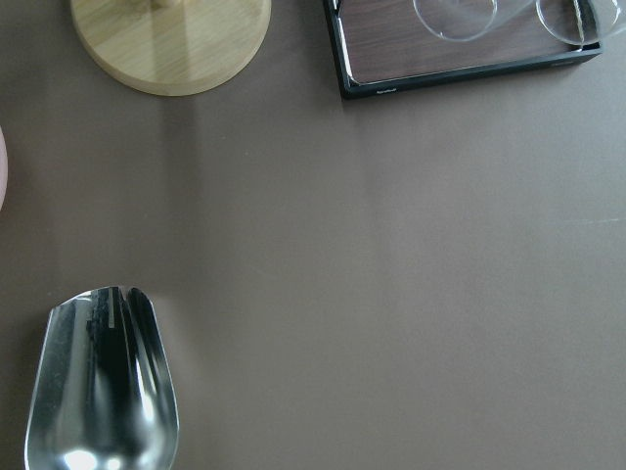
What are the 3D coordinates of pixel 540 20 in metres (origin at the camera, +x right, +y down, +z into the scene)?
(0.182, -0.171, 0.362)

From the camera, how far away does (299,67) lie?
35.4 cm

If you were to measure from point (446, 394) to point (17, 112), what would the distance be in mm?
386

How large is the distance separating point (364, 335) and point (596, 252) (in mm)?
197

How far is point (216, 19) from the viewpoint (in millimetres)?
342

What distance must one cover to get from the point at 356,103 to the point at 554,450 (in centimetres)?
30.9

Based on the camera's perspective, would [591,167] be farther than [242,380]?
Yes

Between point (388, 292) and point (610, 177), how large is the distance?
20.4 cm

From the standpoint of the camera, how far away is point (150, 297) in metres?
0.333

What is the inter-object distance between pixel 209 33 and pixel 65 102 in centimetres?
12.0

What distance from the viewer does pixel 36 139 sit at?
33.6 cm

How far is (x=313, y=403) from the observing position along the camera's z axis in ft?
1.104

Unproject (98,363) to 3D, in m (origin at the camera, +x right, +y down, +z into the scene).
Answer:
(-0.146, 0.088, 0.305)

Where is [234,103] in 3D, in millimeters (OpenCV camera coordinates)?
(-61, -100, 348)

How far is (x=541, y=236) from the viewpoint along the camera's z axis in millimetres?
357

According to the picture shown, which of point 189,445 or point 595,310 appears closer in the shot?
point 189,445

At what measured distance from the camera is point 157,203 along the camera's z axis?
339 mm

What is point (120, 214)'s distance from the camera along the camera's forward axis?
33.6 cm

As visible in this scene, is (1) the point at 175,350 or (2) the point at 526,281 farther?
(2) the point at 526,281

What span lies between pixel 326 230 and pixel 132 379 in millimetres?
171

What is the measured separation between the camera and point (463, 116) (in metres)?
0.360
